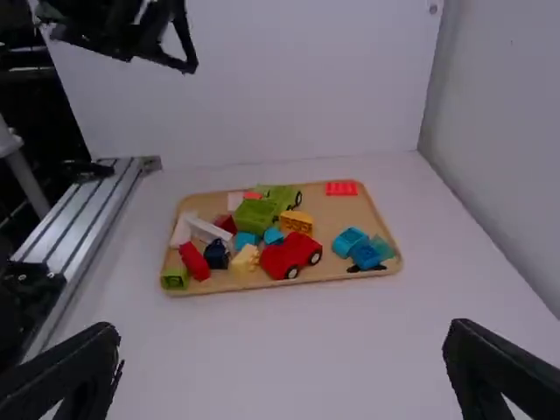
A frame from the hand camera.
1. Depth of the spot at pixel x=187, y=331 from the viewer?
Looks like 46.1 cm.
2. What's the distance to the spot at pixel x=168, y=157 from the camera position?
It's about 81.6 cm away.
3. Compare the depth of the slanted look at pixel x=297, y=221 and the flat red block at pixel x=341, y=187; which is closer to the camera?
I'd say the slanted look.
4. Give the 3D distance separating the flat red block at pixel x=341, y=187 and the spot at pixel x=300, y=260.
I'd say 24.8 cm.
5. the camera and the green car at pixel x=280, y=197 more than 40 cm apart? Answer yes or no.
Yes
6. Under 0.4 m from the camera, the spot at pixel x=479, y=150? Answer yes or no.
No
